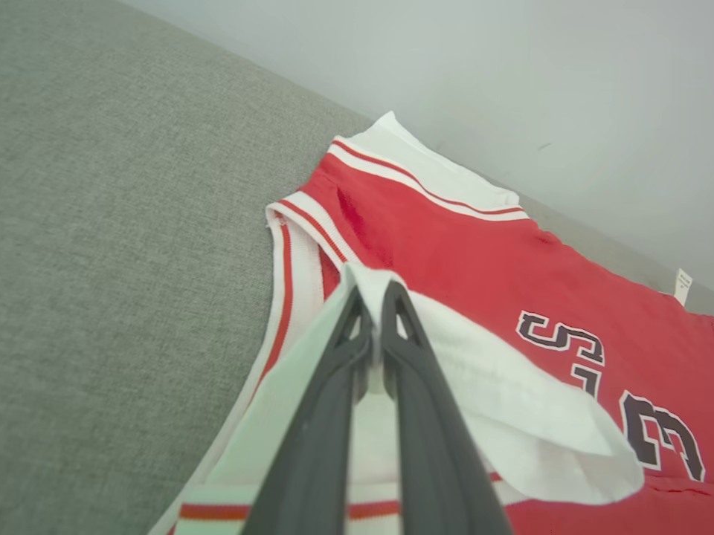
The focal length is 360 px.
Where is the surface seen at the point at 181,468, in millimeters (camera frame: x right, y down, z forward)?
(-55, 63, 111)

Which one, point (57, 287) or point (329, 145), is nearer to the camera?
point (57, 287)

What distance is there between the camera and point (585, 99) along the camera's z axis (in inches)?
16.31

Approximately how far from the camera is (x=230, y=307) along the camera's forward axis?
0.15 metres

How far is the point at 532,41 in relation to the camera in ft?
1.24

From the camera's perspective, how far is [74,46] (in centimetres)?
20.6

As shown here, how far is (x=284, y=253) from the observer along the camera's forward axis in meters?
0.17

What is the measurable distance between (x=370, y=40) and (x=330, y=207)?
0.938 ft

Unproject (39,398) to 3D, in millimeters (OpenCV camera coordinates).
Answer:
(-96, 39, 106)

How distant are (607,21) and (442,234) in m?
0.33

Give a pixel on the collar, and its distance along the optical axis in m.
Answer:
(289, 261), 0.172 m

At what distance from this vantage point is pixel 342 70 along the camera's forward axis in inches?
16.38

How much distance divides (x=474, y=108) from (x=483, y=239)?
0.839ft

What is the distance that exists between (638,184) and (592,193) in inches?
2.42

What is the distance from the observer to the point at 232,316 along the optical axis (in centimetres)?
14.6

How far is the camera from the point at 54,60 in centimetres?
19.1

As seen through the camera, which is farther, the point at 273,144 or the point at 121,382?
the point at 273,144
